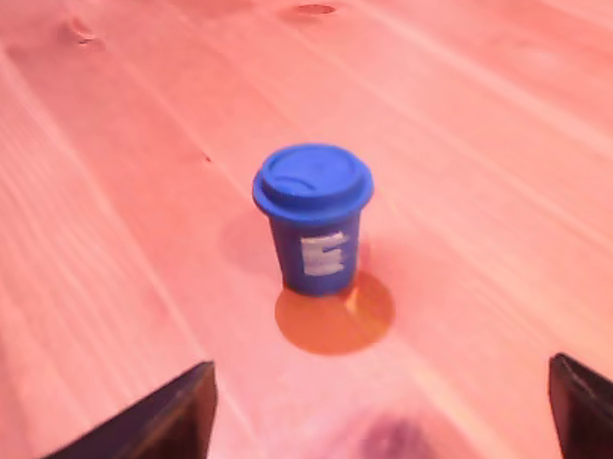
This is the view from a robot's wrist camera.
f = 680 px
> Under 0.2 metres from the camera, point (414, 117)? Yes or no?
no
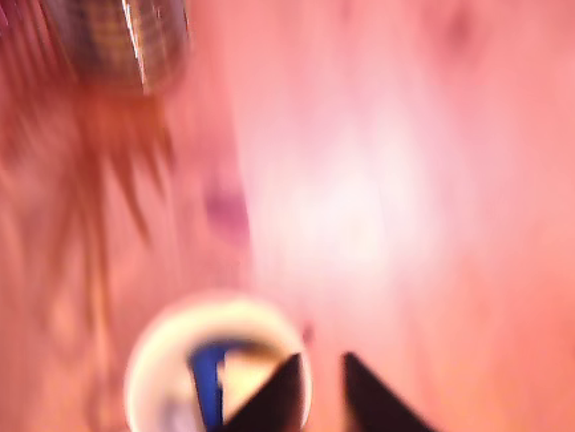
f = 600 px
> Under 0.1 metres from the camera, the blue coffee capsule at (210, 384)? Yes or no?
no
